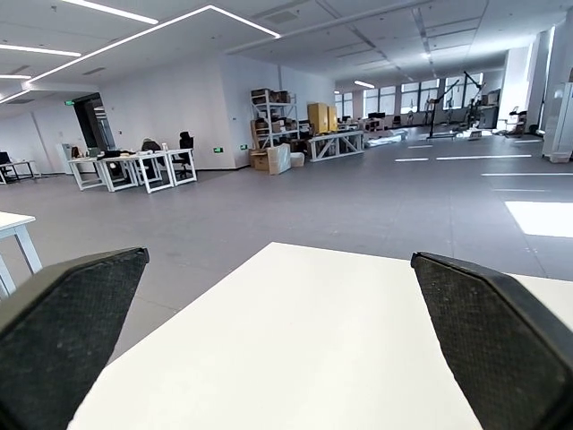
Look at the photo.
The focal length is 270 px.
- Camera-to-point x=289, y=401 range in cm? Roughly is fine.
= 29
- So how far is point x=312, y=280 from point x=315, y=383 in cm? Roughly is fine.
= 21
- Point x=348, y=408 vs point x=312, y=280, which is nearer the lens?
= point x=348, y=408
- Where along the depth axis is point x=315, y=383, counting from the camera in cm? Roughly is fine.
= 31
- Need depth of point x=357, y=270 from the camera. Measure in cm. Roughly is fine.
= 52
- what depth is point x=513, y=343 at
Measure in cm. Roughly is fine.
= 6
